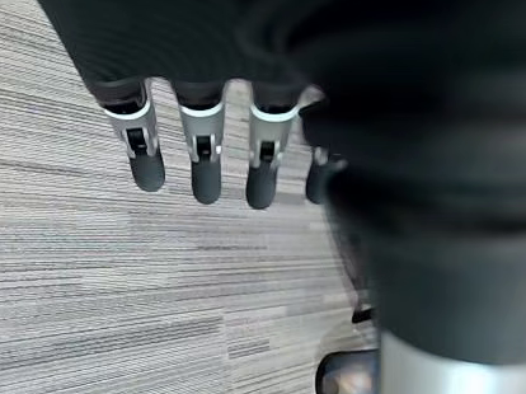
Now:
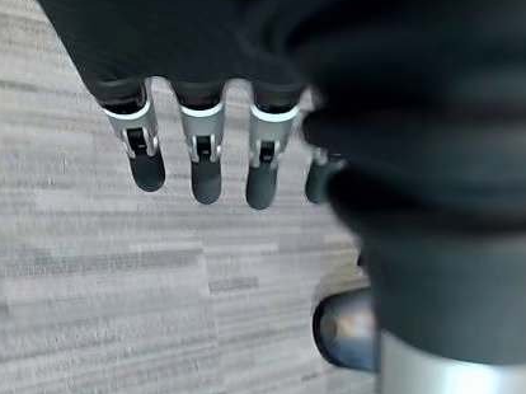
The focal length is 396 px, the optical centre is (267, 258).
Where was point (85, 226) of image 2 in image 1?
[124, 305]
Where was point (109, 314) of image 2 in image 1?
[144, 388]
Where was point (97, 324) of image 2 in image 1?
out of view
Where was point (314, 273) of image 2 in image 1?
[316, 333]
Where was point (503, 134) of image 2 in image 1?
on the gripper
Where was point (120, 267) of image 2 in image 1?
[153, 342]
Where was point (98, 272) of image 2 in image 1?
[135, 348]
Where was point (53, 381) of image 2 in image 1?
out of view
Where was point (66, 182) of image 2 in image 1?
[109, 264]
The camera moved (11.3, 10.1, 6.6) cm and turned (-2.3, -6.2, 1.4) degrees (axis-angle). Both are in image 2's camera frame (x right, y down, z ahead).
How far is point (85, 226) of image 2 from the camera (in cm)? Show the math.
Match in image 1: (124, 305)
Lens distortion: small
Corrected for the turn = (124, 305) rotated by (2.3, 6.2, -1.4) degrees = (172, 291)
Parallax in x = 172 − 85 = 87 px
Pixels from centre = 172 − 267 = -95 px
Depth = (focal length × move right − pixels from centre × move ahead) / parallax = (396 × 11.3 − (-95) × 6.6) / 87 = (4474.8 − (-627)) / 87 = 5101.8 / 87 = 58.6 cm
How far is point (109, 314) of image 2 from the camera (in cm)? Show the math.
Match in image 1: (144, 388)
Lens distortion: small
Corrected for the turn = (144, 388) rotated by (2.3, 6.2, -1.4) degrees = (194, 370)
Parallax in x = 194 − 109 = 85 px
Pixels from centre = 194 − 267 = -73 px
Depth = (focal length × move right − pixels from centre × move ahead) / parallax = (396 × 11.3 − (-73) × 6.6) / 85 = (4474.8 − (-481.8)) / 85 = 4956.6 / 85 = 58.3 cm
